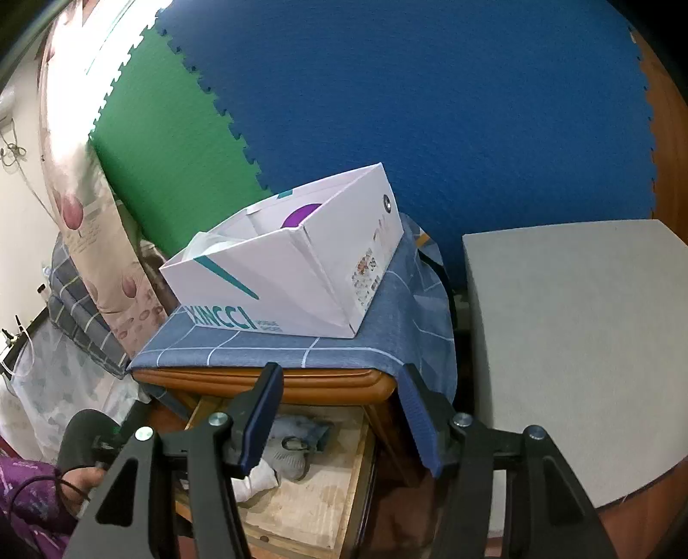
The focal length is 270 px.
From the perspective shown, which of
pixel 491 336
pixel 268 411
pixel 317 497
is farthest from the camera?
pixel 317 497

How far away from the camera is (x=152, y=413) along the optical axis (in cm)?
100.2

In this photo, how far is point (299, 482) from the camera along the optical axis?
34.2 cm

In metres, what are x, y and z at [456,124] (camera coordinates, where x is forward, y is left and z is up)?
(0.379, -0.219, 0.322)

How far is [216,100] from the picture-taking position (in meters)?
0.442

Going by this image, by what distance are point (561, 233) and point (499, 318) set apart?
0.764 ft

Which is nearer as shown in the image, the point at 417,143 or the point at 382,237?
the point at 382,237

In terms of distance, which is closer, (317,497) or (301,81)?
(317,497)

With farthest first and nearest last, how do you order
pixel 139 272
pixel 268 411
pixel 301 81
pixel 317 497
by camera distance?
1. pixel 139 272
2. pixel 301 81
3. pixel 317 497
4. pixel 268 411

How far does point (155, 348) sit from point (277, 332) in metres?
0.270

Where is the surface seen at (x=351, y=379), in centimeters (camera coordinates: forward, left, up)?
(21.2, -1.0, -6.8)

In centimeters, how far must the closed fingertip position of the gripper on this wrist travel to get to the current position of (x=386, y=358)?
9.9

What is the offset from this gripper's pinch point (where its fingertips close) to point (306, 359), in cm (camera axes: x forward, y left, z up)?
(10.3, 3.0, -1.9)

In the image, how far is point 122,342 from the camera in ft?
2.333

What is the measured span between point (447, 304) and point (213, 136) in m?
0.650

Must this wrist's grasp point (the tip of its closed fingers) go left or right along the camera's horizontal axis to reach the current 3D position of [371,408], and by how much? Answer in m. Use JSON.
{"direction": "right", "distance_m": 0.035}

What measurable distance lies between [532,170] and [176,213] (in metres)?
0.981

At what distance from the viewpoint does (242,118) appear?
0.473 meters

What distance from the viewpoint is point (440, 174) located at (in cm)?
45.6

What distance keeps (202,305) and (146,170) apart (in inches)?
27.00

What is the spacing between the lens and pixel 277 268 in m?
0.220

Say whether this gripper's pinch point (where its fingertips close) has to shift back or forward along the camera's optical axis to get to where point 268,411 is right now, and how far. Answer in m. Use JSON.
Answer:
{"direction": "back", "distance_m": 0.038}

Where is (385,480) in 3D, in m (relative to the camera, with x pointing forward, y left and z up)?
(0.512, -0.112, -0.434)

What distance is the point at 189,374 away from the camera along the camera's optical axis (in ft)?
0.970

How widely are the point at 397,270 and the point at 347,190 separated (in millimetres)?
128

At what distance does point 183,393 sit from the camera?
0.452 metres

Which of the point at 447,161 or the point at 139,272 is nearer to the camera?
the point at 447,161
